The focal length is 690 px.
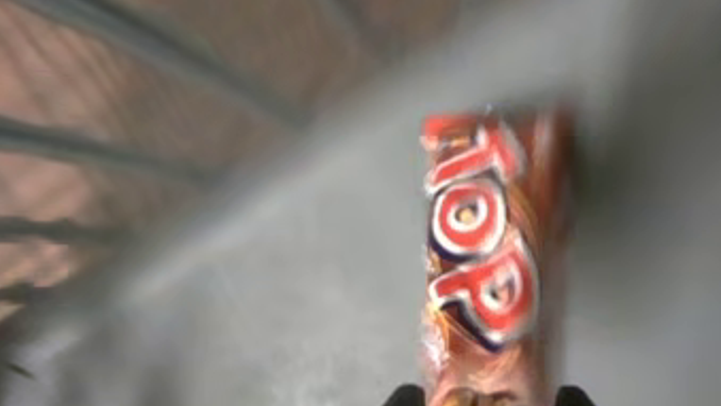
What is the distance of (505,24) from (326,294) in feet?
0.365

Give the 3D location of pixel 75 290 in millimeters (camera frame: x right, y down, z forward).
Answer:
(-98, 30, 262)

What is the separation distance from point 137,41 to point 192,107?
0.044 meters

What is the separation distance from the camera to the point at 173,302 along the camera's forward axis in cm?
25.9

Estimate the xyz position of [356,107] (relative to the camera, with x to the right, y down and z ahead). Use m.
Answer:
(-0.001, -0.032, 0.236)

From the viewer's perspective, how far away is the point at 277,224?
24.9cm

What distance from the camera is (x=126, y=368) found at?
0.264 m

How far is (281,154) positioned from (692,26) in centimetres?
14.6

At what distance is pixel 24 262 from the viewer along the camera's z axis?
0.228m

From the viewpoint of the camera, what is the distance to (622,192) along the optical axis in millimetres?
224

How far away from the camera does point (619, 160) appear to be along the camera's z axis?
0.734 feet

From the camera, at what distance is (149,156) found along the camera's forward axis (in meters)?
0.204

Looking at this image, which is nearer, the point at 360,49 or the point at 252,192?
the point at 360,49

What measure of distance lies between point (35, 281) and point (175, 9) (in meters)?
0.145

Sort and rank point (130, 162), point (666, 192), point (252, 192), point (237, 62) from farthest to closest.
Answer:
point (252, 192) → point (666, 192) → point (130, 162) → point (237, 62)

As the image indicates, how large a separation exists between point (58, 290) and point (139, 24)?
0.499 feet

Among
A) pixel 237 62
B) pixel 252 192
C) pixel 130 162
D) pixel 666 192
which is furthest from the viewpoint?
pixel 252 192

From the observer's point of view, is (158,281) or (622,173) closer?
(622,173)

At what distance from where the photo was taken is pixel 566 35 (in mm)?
224

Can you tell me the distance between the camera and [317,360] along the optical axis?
0.250 metres

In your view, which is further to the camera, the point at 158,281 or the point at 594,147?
the point at 158,281

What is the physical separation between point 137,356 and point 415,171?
12.0cm

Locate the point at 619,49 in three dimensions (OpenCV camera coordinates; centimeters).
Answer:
(8.7, -5.2, 22.1)
